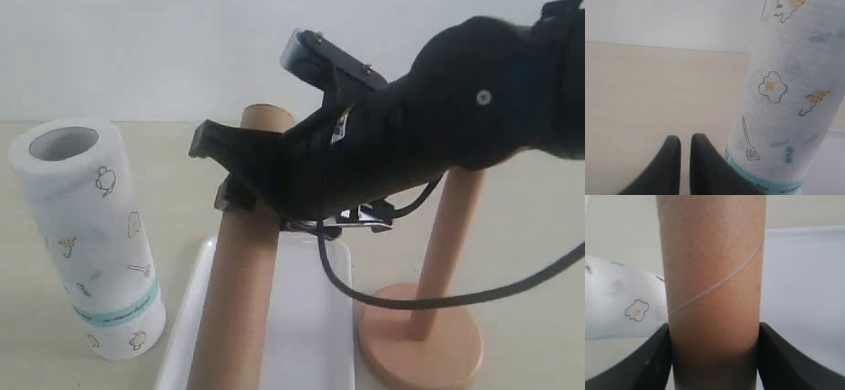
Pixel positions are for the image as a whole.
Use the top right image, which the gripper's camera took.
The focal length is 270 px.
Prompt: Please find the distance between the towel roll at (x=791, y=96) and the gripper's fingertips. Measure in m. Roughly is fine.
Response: 0.12

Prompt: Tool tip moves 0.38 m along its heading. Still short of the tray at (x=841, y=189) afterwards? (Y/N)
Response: N

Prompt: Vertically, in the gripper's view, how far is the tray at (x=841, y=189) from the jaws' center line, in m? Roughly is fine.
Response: 0.16 down

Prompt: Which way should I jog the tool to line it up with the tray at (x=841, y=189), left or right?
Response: right

